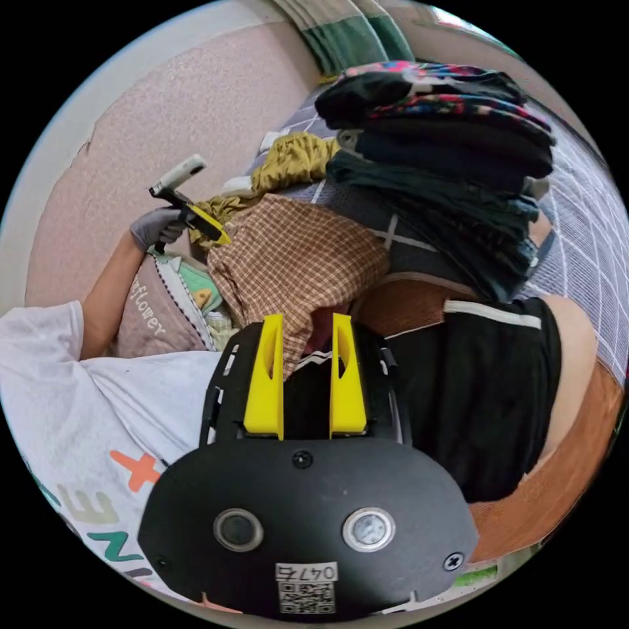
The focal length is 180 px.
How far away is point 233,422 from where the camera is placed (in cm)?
6.1

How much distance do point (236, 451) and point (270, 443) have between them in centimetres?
1.1

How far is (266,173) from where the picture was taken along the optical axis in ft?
1.752

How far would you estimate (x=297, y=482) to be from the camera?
3.9cm

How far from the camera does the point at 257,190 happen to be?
0.553m

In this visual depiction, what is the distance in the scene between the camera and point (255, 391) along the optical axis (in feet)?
0.235

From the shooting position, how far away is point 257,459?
4.4 cm

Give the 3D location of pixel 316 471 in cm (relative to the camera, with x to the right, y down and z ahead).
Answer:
(0.0, 4.2, 4.2)

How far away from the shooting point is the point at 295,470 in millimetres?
42

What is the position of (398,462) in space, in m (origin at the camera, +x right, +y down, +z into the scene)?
(0.024, 0.042, 0.043)

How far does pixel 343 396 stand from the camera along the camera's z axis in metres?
0.071

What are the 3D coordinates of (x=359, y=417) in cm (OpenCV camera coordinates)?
(1.6, 3.6, 6.4)

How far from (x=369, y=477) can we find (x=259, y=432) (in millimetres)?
41

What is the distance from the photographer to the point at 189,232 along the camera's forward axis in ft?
1.965
